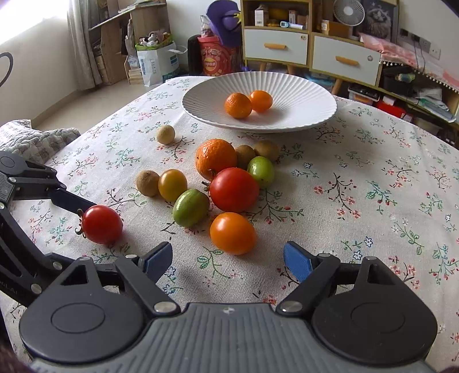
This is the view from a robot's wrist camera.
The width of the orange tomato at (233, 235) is 3.4 cm.
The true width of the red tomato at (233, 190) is 3.8 cm.
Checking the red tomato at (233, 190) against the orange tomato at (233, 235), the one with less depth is the orange tomato.
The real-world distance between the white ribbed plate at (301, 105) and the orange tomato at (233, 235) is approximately 22.7 cm.
